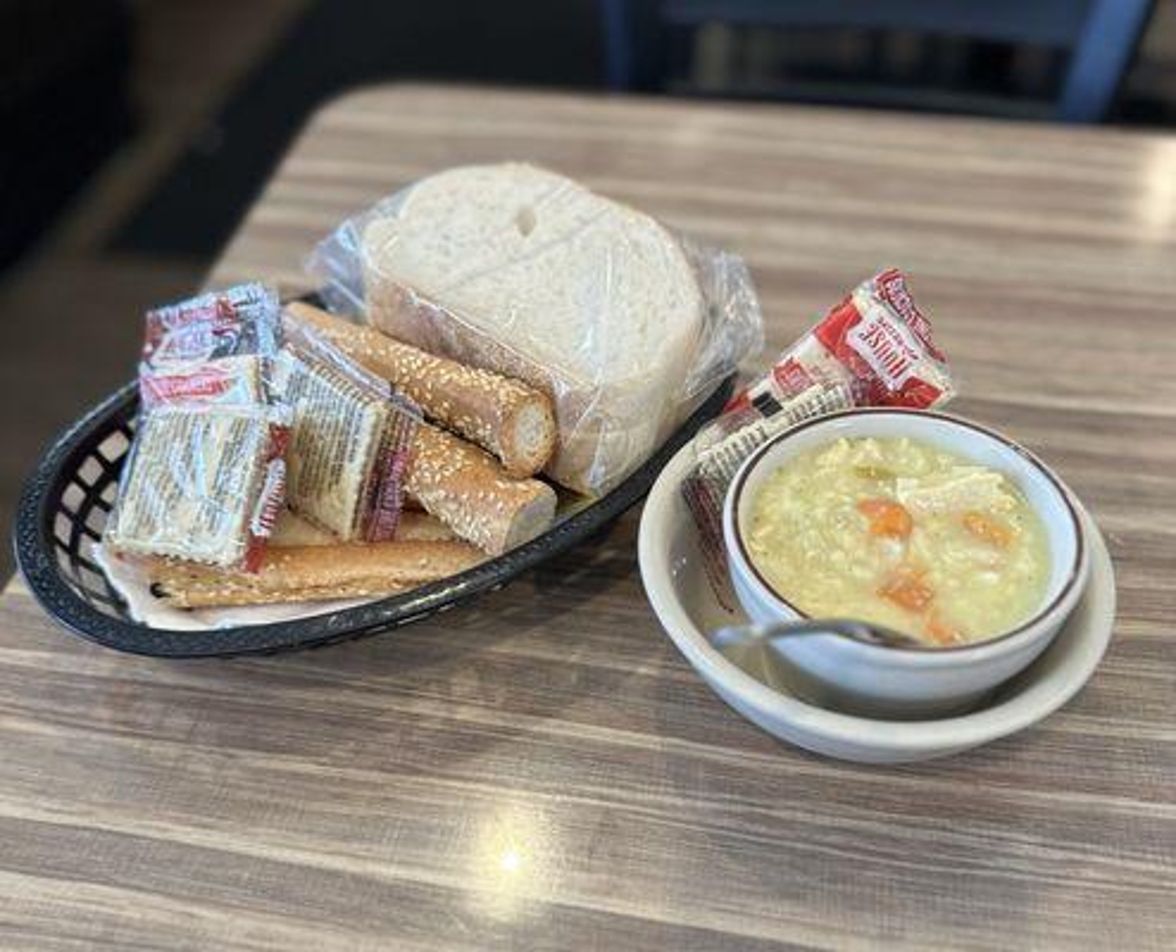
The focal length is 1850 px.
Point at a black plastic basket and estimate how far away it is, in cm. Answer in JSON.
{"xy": [101, 612], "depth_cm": 55.9}
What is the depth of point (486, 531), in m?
0.571
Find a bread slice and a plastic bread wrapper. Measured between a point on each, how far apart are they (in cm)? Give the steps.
Bread slice: pixel (543, 303), depth ≈ 64.5 cm
Plastic bread wrapper: pixel (579, 396), depth ≈ 60.4 cm
Gap in the image plane ≈ 3.6 cm
Depth gap = 64.5 − 60.4 = 4.1 cm
Total distance = √(gap in the image plane² + depth gap²) = √(3.6² + 4.1²) = 5.5 cm
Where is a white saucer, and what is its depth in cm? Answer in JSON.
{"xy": [829, 727], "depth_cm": 51.6}
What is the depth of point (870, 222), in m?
0.777
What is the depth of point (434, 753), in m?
0.560
